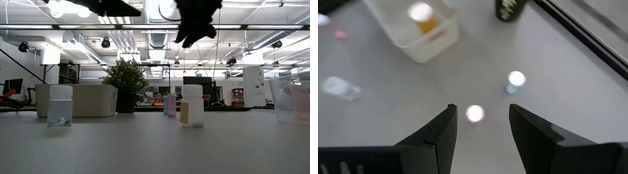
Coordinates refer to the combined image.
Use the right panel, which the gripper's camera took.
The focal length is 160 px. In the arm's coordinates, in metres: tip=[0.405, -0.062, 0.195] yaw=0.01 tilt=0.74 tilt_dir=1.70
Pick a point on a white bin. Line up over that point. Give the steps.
White bin: pixel (432, 48)
Spot straight below the gripper: (489, 133)
Offset right in the image ≈ -0.111 m
Offset up in the image ≈ 0.165 m
Image right, in the arm's axes = (cos(yaw), sin(yaw)) = (cos(0.01), sin(0.01)) = (1.000, 0.010)
Image up, in the arm's axes = (-sin(yaw), cos(yaw)) = (-0.010, 1.000)
Move = offset right · image right + offset up · image up = -0.111 · (1.000, 0.010) + 0.165 · (-0.010, 1.000) = (-0.113, 0.164) m
Target = tip + move = (0.405, -0.062) + (-0.113, 0.164) = (0.292, 0.102) m
Length of the move = √((-0.113)² + 0.164²) = 0.199 m
Lined up to begin with (within 0.02 m)? 0.199 ≥ 0.02, so no
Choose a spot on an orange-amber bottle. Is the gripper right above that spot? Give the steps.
Orange-amber bottle: pixel (422, 19)
Spot straight below the gripper: (489, 133)
Offset right in the image ≈ -0.124 m
Offset up in the image ≈ 0.213 m
Image right, in the arm's axes = (cos(yaw), sin(yaw)) = (cos(0.01), sin(0.01)) = (1.000, 0.010)
Image up, in the arm's axes = (-sin(yaw), cos(yaw)) = (-0.010, 1.000)
Move = offset right · image right + offset up · image up = -0.124 · (1.000, 0.010) + 0.213 · (-0.010, 1.000) = (-0.126, 0.212) m
Target = tip + move = (0.405, -0.062) + (-0.126, 0.212) = (0.279, 0.150) m
Length of the move = √((-0.126)² + 0.212²) = 0.247 m
Lined up (within 0.02 m)? 0.247 ≥ 0.02, so no
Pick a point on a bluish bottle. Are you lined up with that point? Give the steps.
Bluish bottle: pixel (514, 81)
Spot straight below the gripper: (489, 133)
Offset right in the image ≈ 0.045 m
Offset up in the image ≈ 0.079 m
Image right, in the arm's axes = (cos(yaw), sin(yaw)) = (cos(0.01), sin(0.01)) = (1.000, 0.010)
Image up, in the arm's axes = (-sin(yaw), cos(yaw)) = (-0.010, 1.000)
Move = offset right · image right + offset up · image up = 0.045 · (1.000, 0.010) + 0.079 · (-0.010, 1.000) = (0.044, 0.079) m
Target = tip + move = (0.405, -0.062) + (0.044, 0.079) = (0.449, 0.017) m
Length of the move = √(0.044² + 0.079²) = 0.090 m
Lined up (within 0.02 m)? 0.090 ≥ 0.02, so no
